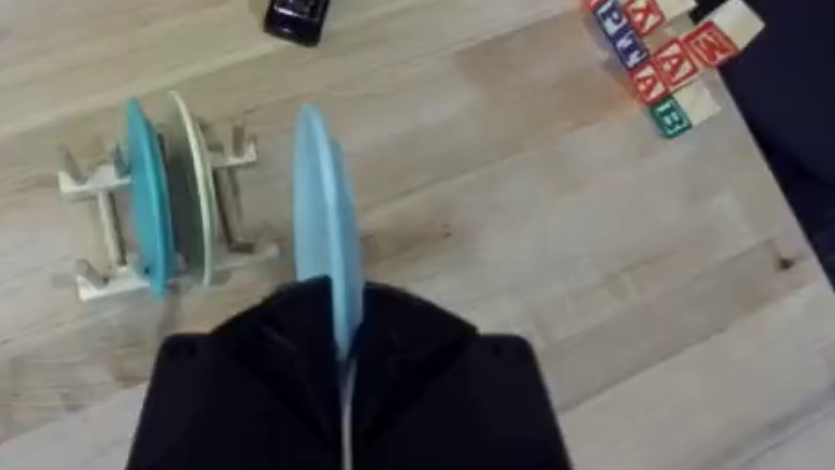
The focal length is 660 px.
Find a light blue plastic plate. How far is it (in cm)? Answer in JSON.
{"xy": [147, 167], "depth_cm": 32.4}
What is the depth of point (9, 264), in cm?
41.6
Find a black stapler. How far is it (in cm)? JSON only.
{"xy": [300, 0], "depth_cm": 46.6}
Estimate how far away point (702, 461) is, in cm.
47.4
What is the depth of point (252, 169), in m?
0.46
